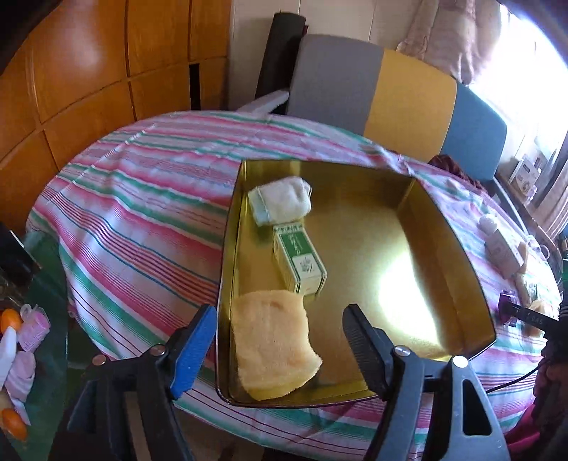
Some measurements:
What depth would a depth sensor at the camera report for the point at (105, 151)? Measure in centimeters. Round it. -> It's about 39 centimeters away.
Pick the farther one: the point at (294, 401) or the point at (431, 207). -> The point at (431, 207) is deeper.
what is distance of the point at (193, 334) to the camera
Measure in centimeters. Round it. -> Maybe 8 centimeters.
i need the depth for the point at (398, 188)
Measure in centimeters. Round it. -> Roughly 31 centimeters from the viewpoint.
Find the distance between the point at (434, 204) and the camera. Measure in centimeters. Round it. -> Roughly 25 centimeters from the viewpoint.
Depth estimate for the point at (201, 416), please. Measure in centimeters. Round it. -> That's 14 centimeters.
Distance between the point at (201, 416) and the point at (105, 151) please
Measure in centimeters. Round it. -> Looks like 60 centimeters.
